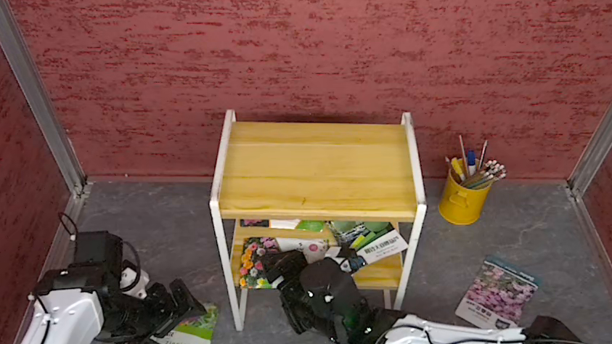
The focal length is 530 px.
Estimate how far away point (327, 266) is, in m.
0.708
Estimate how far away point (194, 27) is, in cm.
97.0
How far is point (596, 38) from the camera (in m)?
0.990
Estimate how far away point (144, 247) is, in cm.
111.0
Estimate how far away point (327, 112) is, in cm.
111.6
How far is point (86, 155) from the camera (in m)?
1.222
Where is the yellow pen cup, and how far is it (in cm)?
(464, 198), 108.8 cm
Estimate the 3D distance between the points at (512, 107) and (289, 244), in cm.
57.9
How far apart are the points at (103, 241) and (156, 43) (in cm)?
47.4
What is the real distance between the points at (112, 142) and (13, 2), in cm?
33.8
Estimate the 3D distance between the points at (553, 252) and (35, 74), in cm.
112.0
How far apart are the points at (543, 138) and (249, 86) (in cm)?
66.4
